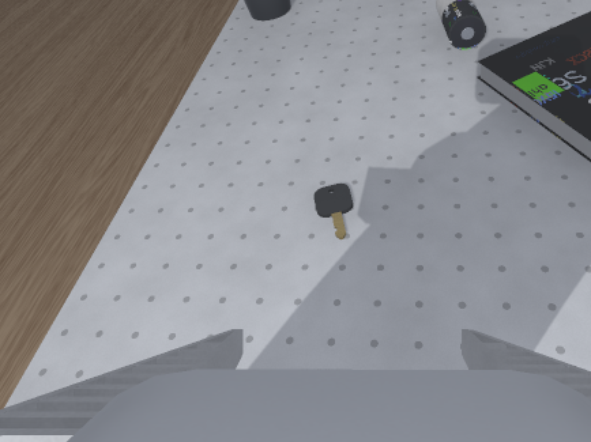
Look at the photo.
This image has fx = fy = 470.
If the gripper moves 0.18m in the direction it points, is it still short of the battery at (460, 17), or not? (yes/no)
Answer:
Yes
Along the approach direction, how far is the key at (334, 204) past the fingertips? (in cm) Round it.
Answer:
17
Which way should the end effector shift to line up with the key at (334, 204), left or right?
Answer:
left
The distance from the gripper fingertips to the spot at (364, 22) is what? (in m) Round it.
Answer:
0.40
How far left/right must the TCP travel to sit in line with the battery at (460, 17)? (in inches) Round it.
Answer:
4 right
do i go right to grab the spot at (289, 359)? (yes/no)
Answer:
No
